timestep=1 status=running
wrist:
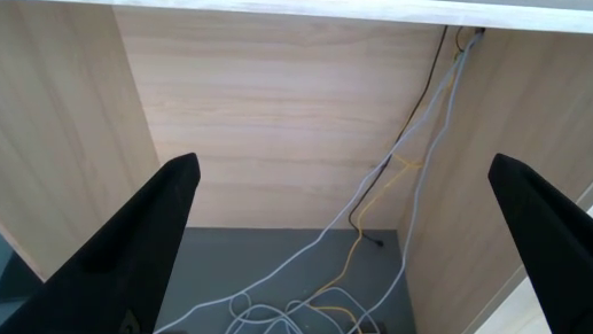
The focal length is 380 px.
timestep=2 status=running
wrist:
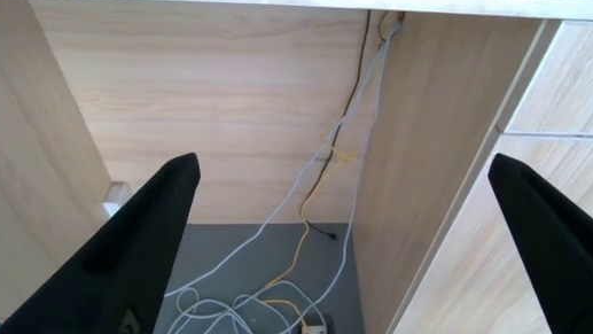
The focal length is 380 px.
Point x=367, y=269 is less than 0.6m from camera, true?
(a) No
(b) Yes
a
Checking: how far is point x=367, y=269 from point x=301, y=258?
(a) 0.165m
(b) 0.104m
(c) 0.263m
c
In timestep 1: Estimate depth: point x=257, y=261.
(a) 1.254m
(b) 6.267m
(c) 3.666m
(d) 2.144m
a
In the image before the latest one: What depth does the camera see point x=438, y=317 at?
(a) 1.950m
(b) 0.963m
b
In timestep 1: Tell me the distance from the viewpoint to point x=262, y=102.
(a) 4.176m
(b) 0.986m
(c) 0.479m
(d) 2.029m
b
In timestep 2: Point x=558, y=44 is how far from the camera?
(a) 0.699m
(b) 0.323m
b
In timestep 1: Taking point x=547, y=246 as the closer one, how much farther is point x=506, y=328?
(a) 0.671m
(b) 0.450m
a
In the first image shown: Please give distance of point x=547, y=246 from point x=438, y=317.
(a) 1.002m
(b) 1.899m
a
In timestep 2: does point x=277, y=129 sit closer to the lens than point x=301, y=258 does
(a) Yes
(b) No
a
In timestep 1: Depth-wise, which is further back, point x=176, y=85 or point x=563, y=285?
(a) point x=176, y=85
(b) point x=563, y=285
a
